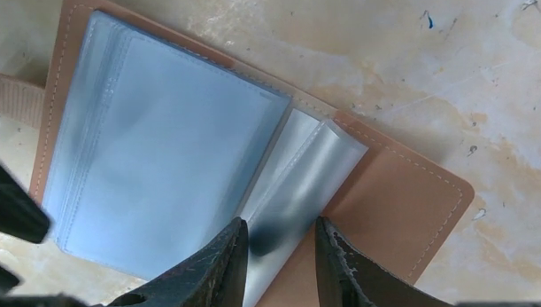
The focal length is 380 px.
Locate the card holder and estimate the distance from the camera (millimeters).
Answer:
[155, 161], 147 millimeters

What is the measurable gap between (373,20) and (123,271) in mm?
143

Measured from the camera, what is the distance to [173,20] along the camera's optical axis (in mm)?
145

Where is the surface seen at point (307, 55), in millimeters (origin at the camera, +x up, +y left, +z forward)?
(36, -14, 145)

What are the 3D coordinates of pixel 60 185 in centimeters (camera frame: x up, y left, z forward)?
(-1.3, 8.3, 15.6)

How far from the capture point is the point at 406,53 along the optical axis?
14.2 cm

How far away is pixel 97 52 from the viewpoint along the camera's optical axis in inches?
5.51

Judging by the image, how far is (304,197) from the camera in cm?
14.2

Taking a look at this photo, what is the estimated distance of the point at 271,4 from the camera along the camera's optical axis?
0.140 meters

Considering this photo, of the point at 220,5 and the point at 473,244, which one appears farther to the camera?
the point at 473,244

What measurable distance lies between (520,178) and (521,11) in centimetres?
6.6

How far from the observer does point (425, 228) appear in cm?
15.5

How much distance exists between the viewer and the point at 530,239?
6.34 inches

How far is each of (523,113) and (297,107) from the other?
89 mm

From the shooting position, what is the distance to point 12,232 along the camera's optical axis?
114 mm

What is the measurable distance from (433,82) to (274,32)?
0.063 meters

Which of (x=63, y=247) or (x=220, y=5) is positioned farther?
(x=63, y=247)
